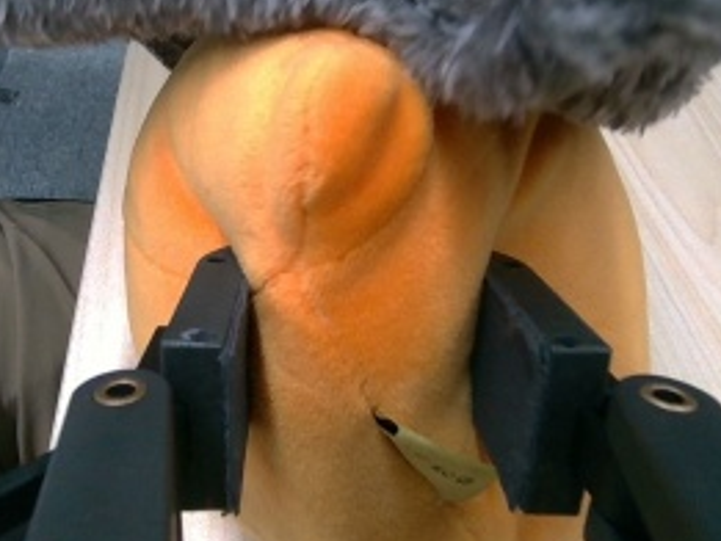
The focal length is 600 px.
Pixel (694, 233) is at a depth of 0.25 m.
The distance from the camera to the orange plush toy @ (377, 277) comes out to 0.08 m.
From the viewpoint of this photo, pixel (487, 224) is 0.09 m away.
